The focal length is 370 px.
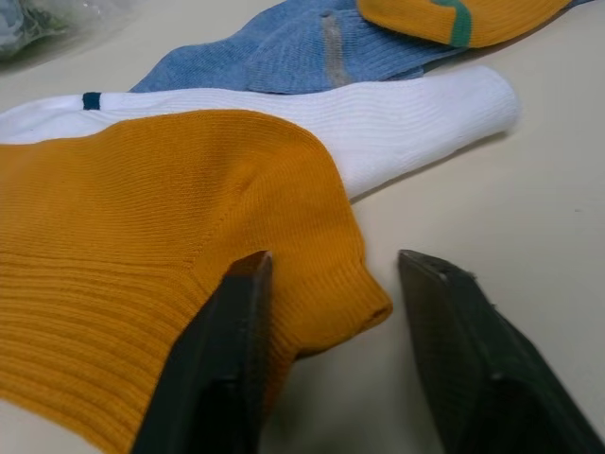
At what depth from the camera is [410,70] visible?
161 millimetres

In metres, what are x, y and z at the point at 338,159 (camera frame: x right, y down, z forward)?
(0.012, -0.023, 0.126)

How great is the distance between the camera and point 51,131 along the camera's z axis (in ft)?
0.572

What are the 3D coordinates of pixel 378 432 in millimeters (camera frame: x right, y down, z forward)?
(17, 45, 81)

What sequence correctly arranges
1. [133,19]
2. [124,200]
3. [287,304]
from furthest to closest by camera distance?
1. [133,19]
2. [124,200]
3. [287,304]

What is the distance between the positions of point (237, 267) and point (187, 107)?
100 millimetres

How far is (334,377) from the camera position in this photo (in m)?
0.087

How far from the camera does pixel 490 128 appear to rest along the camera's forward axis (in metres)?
0.122

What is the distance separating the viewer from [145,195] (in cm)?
12.1

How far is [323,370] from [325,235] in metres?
0.035

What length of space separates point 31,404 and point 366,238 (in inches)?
3.80

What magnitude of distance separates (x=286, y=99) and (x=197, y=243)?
74 millimetres

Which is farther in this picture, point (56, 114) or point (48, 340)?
point (56, 114)

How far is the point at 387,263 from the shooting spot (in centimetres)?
10.6

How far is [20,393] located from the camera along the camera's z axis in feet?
0.295

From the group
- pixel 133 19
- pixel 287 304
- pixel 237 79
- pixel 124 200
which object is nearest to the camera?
pixel 287 304

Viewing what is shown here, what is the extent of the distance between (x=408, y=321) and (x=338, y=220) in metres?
0.033

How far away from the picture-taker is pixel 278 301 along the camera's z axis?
9.3cm

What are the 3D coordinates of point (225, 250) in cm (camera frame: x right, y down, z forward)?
(-2.2, 0.7, 10.7)

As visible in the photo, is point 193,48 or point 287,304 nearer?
point 287,304

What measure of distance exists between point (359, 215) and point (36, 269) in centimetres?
10.2

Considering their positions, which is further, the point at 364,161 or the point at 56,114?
the point at 56,114

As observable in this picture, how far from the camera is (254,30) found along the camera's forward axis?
0.195m
